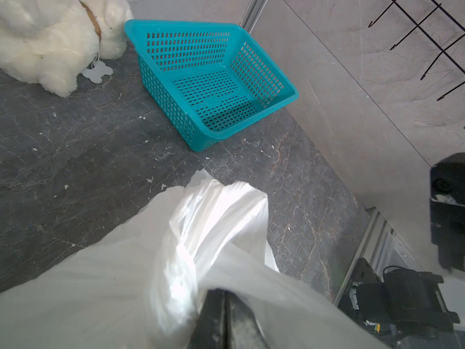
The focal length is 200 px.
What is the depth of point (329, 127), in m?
0.665
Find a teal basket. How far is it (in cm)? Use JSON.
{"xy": [214, 83], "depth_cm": 54.5}
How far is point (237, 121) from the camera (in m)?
0.520
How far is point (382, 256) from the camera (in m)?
0.526
